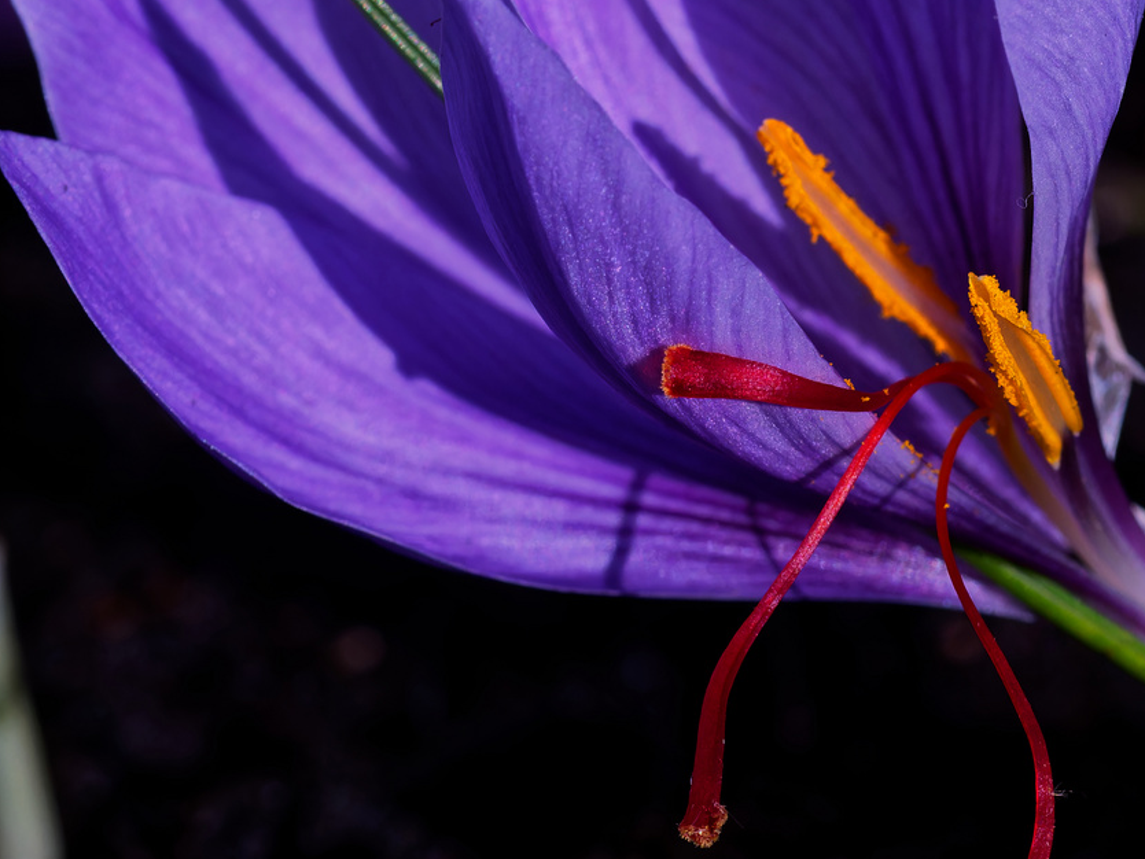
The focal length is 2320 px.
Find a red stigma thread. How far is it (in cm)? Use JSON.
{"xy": [714, 707], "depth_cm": 8.7}
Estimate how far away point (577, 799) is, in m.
0.134
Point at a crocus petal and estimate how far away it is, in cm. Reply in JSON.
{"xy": [415, 394], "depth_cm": 9.3}
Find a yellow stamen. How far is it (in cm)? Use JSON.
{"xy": [862, 242], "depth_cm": 9.3}
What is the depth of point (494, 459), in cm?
9.3
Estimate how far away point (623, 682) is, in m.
0.144
